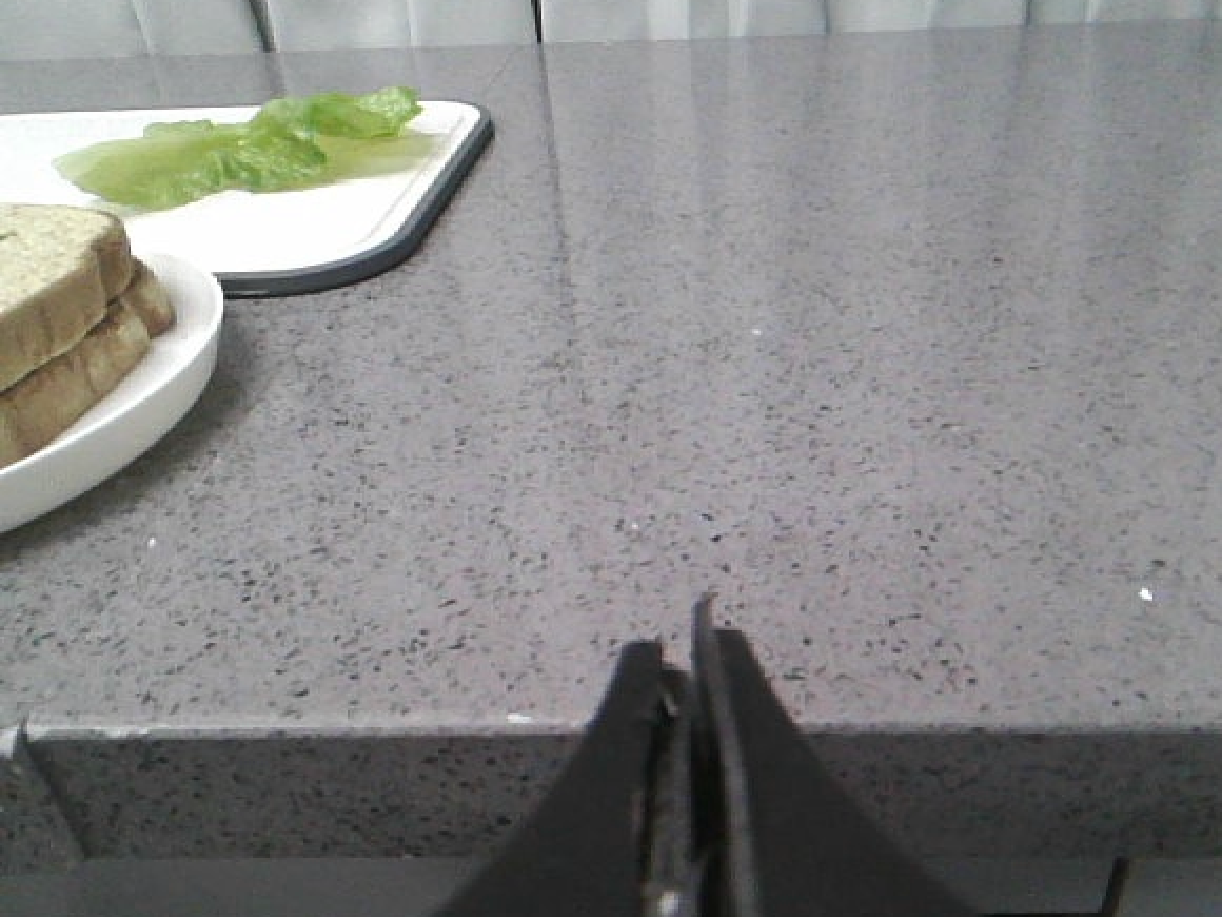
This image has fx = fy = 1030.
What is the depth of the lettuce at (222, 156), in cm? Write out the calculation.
Actual span ~ 13.9 cm
Edges: (78, 186), (413, 117)
Span in pixels = sqrt((413 - 78)**2 + (186 - 117)**2) = 342 px
Distance = focal length * actual span / span in pixels = 1030 * 13.9 / 342 = 41.9 cm
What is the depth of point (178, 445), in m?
0.286
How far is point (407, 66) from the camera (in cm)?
69.0
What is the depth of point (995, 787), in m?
0.197
